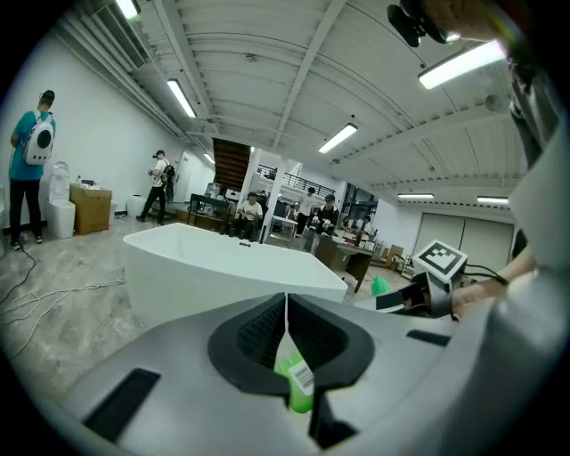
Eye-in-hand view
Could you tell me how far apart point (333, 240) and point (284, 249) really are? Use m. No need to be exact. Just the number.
0.83
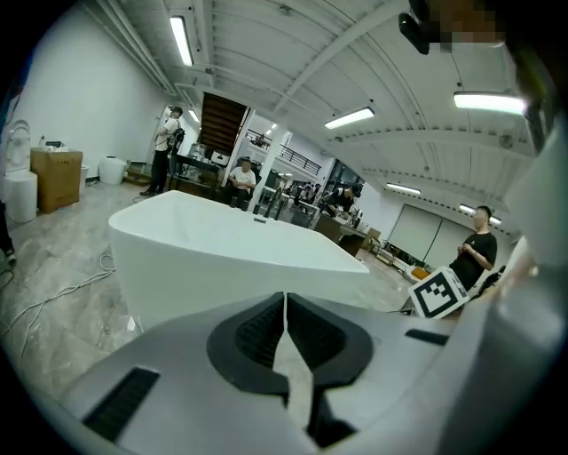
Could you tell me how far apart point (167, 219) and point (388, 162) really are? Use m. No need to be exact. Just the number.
5.04
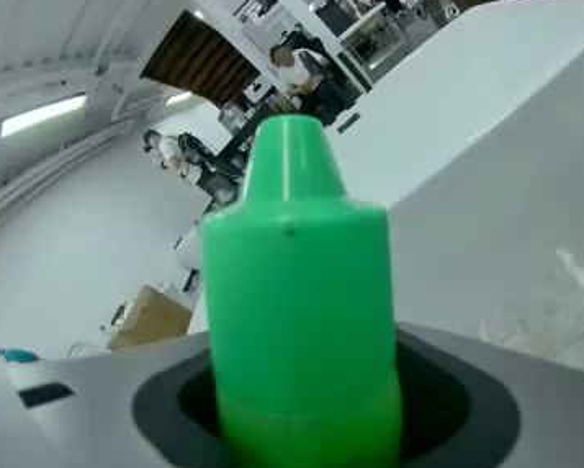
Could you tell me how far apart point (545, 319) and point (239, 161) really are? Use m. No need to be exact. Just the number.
4.12
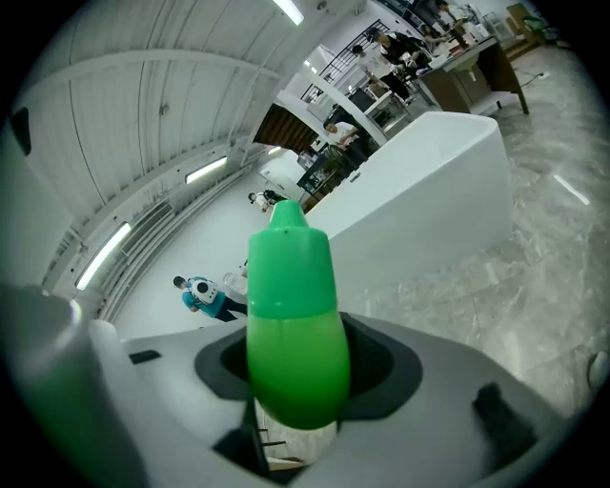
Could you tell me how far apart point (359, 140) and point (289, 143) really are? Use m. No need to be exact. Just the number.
3.30
